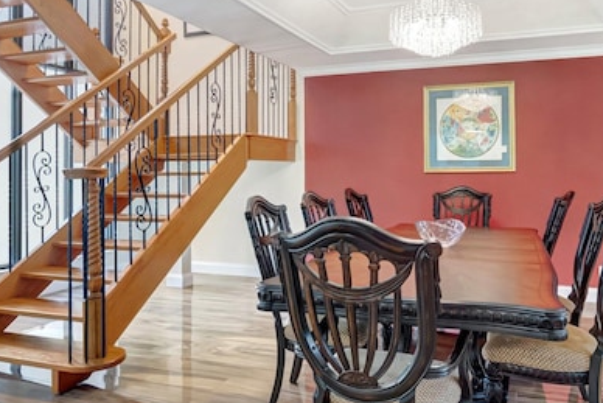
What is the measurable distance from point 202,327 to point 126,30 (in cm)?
398

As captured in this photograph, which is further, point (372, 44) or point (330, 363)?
point (372, 44)

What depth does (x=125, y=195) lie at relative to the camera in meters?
4.58

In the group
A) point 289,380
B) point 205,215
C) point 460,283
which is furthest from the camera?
point 205,215

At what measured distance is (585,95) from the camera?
4.50m

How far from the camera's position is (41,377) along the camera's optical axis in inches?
127

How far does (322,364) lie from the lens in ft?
5.68

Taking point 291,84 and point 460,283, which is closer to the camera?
point 460,283

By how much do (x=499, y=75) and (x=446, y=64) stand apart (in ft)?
1.71

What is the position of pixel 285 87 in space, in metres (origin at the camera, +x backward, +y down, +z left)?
(-5.70, -1.28, 0.17)

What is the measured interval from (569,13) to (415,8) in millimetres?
1584

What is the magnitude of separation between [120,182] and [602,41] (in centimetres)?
447

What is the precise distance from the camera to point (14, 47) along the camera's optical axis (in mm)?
4455

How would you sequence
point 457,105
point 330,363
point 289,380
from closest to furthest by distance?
1. point 330,363
2. point 289,380
3. point 457,105

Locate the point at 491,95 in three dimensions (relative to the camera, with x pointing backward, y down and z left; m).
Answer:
(-4.80, -1.03, -1.86)

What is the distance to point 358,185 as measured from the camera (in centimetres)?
545

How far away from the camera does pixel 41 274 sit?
3.65m

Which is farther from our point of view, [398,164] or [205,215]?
[398,164]

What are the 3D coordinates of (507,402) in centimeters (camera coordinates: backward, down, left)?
(-263, 101, -105)

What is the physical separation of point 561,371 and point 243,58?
4.70 m

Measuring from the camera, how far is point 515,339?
2.16 metres

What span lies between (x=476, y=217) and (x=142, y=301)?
2.98m

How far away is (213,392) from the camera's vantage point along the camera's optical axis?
2.89 metres
